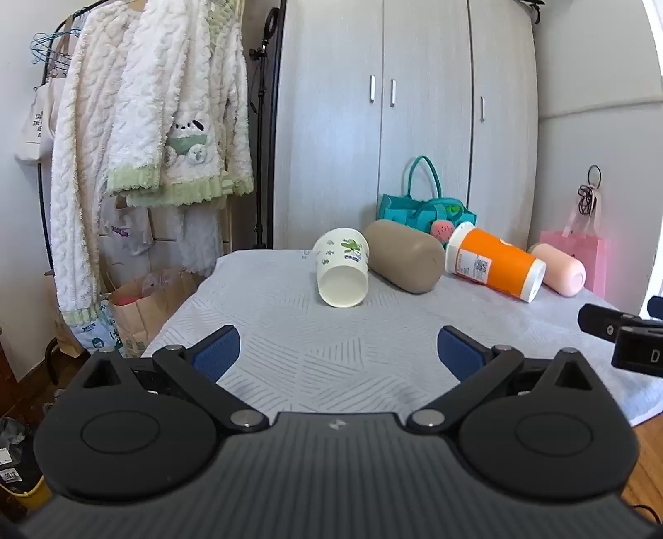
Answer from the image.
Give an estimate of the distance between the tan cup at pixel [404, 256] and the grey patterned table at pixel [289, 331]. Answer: I'd say 6.4 inches.
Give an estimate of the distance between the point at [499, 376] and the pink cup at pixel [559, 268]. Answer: I'd say 16.7 inches.
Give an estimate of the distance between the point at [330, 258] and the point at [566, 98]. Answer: I'd say 47.3 inches.
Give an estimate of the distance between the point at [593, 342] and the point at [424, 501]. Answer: I'd say 13.8 inches.
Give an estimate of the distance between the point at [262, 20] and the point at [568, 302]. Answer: I'd say 56.7 inches.
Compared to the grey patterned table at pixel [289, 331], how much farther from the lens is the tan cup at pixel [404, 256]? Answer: Roughly 3.2 inches.
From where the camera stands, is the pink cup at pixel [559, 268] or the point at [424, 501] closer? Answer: Going with the point at [424, 501].
